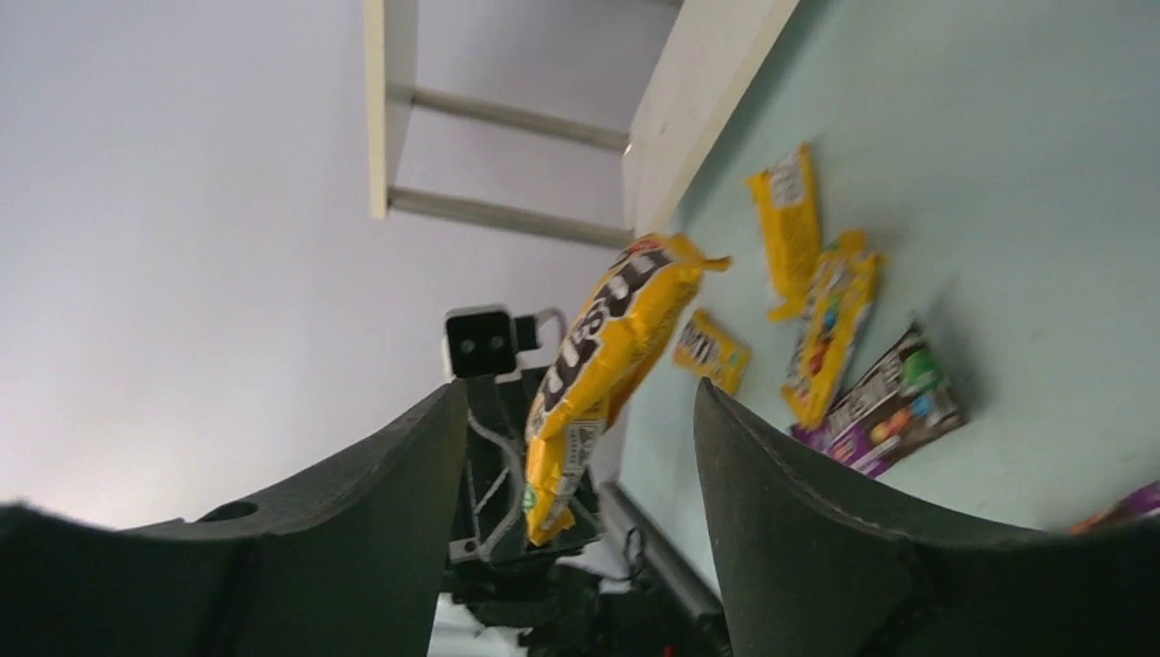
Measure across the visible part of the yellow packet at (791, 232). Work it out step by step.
Real size ≈ 4.1 cm
Edge pixels: (762, 237), (818, 228)
Apparent size = √((818 − 762)² + (237 − 228)²) = 57 px
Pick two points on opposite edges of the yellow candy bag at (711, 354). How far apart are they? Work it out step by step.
Real size ≈ 4.7 cm
Edge pixels: (700, 376), (724, 332)
Apparent size = √((724 − 700)² + (376 − 332)²) = 50 px
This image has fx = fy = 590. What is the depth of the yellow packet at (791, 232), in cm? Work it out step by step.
Distance from the camera = focal length × real size / apparent size = 590 × 4.1 / 57 = 42.4 cm
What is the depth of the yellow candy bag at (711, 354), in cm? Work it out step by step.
Distance from the camera = focal length × real size / apparent size = 590 × 4.7 / 50 = 55.5 cm
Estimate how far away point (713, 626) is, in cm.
48.9
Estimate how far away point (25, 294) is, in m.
0.704
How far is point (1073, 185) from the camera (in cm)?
25.7
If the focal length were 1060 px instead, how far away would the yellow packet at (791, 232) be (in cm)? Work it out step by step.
Distance from the camera = focal length × real size / apparent size = 1060 × 4.1 / 57 = 76.2 cm
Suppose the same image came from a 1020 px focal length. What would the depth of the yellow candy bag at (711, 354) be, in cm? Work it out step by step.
Distance from the camera = focal length × real size / apparent size = 1020 × 4.7 / 50 = 95.9 cm
